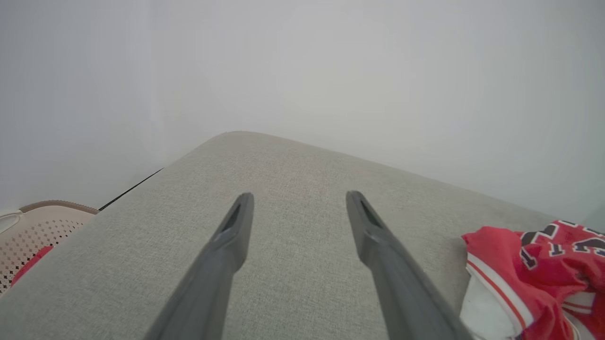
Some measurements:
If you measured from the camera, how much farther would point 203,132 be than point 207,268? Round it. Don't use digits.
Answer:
Sixty-eight centimetres.
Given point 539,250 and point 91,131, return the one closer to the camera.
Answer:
Point 539,250.
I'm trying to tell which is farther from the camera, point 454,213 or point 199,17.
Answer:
Point 199,17.
